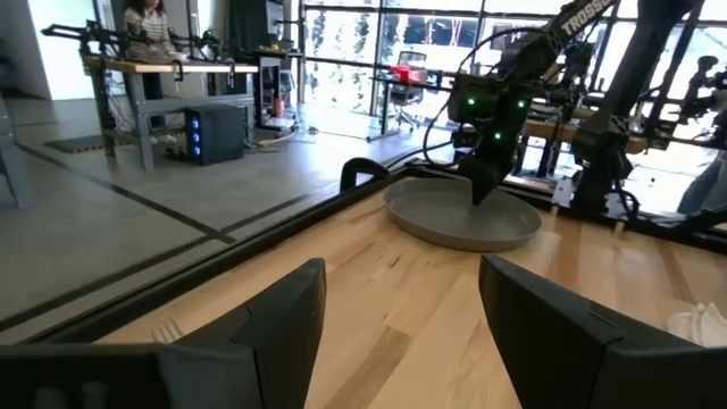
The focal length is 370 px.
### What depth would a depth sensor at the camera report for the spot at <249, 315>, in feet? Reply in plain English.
Estimated at 0.2 ft.

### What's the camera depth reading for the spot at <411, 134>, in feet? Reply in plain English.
Roughly 15.6 ft from the viewpoint.

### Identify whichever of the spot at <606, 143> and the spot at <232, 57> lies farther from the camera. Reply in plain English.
The spot at <232, 57>, by depth.

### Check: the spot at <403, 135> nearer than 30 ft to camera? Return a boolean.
true

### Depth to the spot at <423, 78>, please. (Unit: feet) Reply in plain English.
13.9 ft.

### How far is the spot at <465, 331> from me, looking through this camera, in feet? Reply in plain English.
Maybe 1.2 ft.

